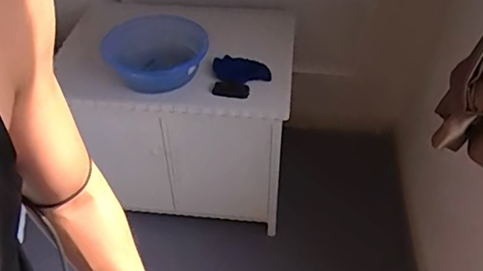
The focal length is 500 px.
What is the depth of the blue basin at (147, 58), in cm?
159.7
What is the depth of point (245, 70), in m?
1.57
